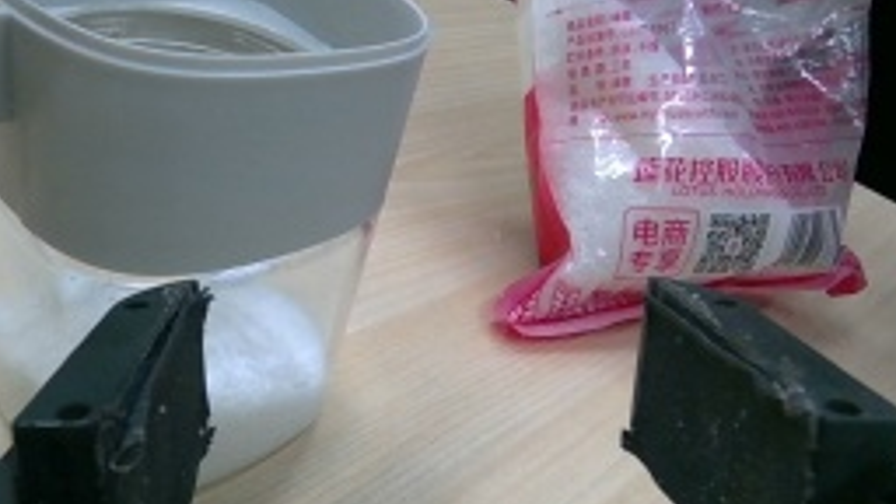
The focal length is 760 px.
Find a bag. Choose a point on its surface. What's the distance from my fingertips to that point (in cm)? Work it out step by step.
Where the fingertips would meet: at (429, 327), depth ~ 11.4 cm
Bag: at (691, 33), depth ~ 24.5 cm
Ahead = object depth - fingertip depth = 24.5 - 11.4 = 13.1 cm
Right of the fingertips ~ 9.6 cm
Down from the fingertips ~ -8.7 cm
Total distance = sqrt(ahead**2 + right**2 + down**2) = sqrt(13.1**2 + 9.6**2 + (-8.7)**2) = 18.4 cm
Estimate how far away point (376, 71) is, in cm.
12.3
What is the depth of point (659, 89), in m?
0.245
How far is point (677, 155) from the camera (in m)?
0.243
